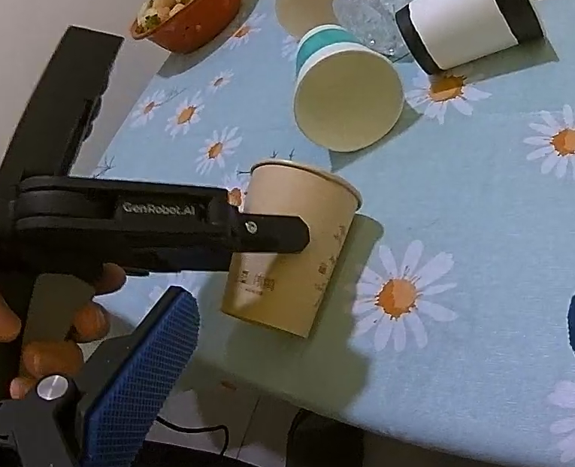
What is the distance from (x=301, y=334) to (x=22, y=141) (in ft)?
0.555

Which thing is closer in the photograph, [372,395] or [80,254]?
[80,254]

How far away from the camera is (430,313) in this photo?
232 millimetres

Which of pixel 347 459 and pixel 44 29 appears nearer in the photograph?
pixel 347 459

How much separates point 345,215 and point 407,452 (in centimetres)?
47.8

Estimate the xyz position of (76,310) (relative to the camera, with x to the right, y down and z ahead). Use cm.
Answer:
(-9.2, 3.5, 18.4)

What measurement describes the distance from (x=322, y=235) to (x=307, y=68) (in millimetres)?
109

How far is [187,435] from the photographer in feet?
2.681

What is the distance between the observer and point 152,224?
16.7cm

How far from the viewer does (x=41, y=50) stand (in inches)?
28.39

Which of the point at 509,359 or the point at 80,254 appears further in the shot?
the point at 509,359

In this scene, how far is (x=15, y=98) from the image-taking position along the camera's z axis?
2.305 feet

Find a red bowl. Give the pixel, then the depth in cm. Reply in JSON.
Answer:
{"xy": [190, 7], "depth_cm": 51.5}

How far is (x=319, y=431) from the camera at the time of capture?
2.100 ft

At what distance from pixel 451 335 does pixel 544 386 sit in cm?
5.5

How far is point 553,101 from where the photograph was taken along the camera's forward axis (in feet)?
0.797

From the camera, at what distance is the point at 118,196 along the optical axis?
16.7cm

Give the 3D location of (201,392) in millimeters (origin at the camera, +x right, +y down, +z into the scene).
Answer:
(-175, 309, 851)
